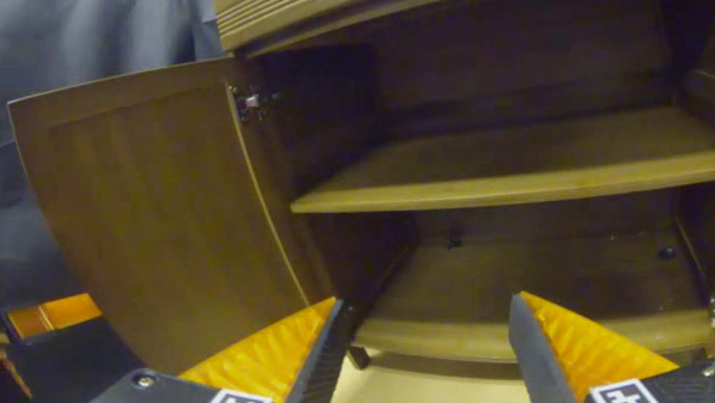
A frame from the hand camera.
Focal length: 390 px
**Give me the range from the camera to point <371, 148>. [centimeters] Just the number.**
61.7

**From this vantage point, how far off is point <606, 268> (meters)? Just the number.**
0.496

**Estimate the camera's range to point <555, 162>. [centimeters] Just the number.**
36.1

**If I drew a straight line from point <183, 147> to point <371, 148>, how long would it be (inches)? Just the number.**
12.9

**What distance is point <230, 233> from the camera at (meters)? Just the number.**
0.403

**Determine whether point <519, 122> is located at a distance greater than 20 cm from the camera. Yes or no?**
yes

